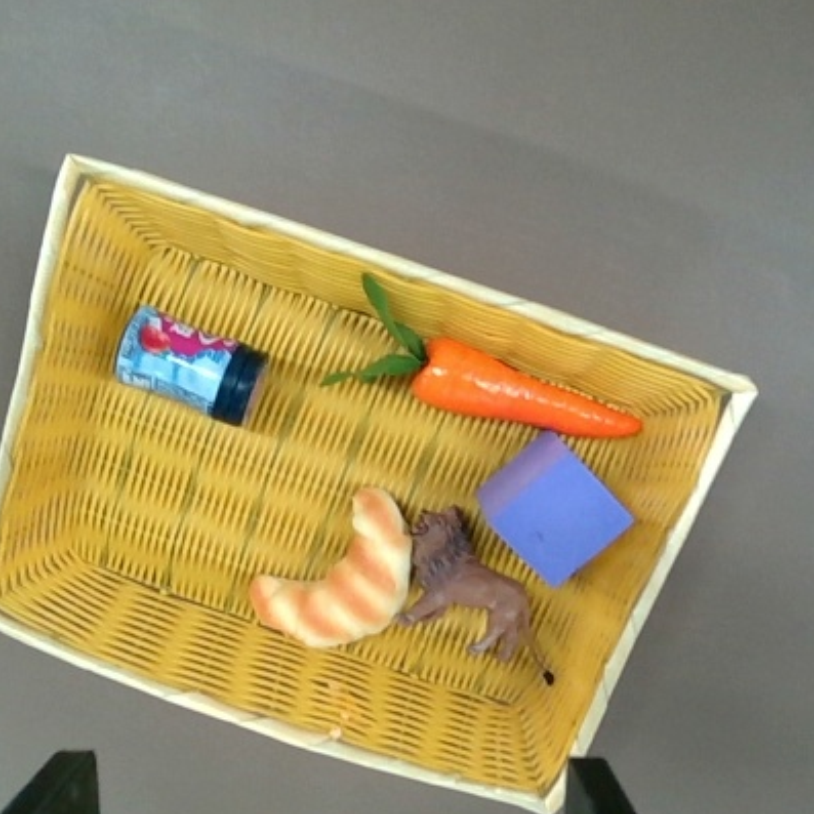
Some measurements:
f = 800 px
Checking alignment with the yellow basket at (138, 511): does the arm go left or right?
left
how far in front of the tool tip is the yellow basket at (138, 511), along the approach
14.2 in
